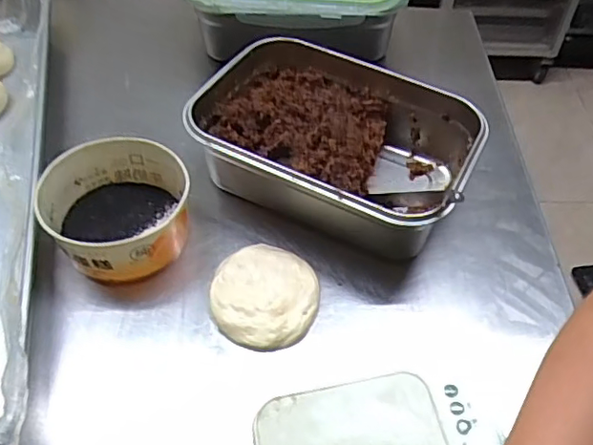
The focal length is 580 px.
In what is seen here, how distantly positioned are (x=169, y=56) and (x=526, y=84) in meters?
1.808

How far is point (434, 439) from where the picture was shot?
0.433 meters

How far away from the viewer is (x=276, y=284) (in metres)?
0.556

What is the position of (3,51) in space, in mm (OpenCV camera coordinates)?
(-380, -224, 805)

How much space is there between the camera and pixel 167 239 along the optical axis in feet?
1.799

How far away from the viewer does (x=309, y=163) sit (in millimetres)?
600

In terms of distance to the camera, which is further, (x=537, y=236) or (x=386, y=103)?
(x=386, y=103)

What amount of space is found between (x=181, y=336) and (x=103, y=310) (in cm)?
7.7

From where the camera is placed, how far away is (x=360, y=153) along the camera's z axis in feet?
2.063

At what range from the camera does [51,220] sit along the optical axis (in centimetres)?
58.1

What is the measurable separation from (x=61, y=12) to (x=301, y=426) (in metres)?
0.834

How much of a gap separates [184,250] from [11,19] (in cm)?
48.5

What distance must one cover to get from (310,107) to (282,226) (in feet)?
0.473

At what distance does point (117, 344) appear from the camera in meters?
0.551

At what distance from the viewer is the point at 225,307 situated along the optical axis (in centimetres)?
53.9

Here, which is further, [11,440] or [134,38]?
[134,38]

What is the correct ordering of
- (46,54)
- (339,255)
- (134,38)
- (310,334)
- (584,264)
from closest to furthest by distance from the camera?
(310,334) < (339,255) < (46,54) < (134,38) < (584,264)

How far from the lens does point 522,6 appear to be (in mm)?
2166

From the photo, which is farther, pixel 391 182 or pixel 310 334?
pixel 391 182

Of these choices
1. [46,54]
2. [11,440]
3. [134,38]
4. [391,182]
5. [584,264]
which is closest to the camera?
[11,440]

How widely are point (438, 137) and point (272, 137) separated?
19.2 cm

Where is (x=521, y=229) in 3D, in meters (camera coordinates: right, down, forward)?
(0.245, 0.008, 0.611)

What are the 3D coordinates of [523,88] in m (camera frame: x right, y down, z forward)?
(0.945, -0.559, 2.333)
